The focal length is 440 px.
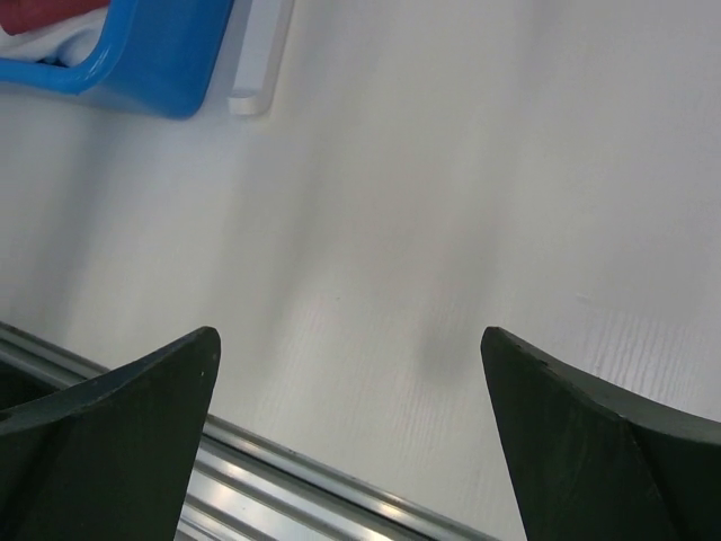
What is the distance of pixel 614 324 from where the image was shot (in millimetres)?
287

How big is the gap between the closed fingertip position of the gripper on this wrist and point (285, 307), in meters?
0.22

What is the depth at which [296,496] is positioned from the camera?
0.34 meters

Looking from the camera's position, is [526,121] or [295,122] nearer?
[526,121]

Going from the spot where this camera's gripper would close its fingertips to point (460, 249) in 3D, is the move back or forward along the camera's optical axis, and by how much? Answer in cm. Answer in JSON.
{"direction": "forward", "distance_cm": 17.6}

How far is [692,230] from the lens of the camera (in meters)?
0.28

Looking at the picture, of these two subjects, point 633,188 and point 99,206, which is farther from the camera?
point 99,206

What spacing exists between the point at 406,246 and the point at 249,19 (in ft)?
0.82

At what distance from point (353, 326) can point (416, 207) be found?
10.3 cm

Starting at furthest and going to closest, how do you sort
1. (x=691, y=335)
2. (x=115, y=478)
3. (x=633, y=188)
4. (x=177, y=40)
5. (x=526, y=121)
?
(x=177, y=40), (x=526, y=121), (x=633, y=188), (x=691, y=335), (x=115, y=478)

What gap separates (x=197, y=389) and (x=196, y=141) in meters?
0.34

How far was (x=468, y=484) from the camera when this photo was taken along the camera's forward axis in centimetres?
30.3

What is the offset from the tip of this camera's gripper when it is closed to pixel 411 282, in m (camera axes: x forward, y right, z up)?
(0.184, 0.042, 0.014)

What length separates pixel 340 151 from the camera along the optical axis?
366 mm

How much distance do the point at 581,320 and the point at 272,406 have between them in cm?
24.1

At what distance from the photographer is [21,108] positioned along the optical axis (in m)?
0.50

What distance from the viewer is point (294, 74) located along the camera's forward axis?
39.0 centimetres

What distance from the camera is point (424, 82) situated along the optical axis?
35.0 cm

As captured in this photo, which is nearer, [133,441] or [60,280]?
[133,441]

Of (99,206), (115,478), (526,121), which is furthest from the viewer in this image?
(99,206)

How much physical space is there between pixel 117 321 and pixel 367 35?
34.7cm

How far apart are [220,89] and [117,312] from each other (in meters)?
0.23

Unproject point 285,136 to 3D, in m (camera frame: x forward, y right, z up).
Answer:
(0.385, -0.065, 0.120)

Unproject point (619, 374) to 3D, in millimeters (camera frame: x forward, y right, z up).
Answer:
(283, 167, -65)

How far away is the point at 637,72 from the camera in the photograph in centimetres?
30.1

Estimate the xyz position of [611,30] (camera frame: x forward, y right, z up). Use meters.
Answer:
(0.310, 0.178, 0.173)

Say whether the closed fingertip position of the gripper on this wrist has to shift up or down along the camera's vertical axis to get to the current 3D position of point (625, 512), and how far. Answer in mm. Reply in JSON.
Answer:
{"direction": "down", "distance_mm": 18}
